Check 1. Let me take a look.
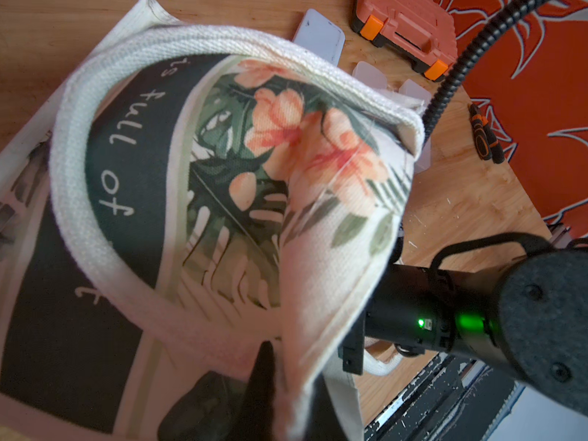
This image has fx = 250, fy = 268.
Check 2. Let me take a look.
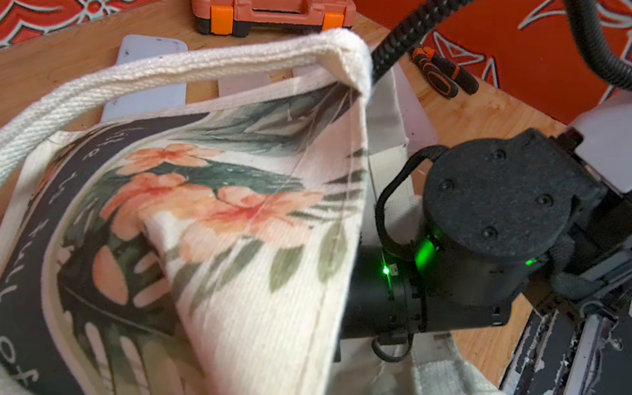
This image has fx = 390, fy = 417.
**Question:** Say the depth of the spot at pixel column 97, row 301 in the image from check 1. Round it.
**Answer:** 0.11 m

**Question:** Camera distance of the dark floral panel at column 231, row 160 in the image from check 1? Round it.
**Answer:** 0.13 m

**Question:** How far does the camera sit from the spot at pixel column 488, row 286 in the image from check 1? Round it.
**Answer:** 0.15 m

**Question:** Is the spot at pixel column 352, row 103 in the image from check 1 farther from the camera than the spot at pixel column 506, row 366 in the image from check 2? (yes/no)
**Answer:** no

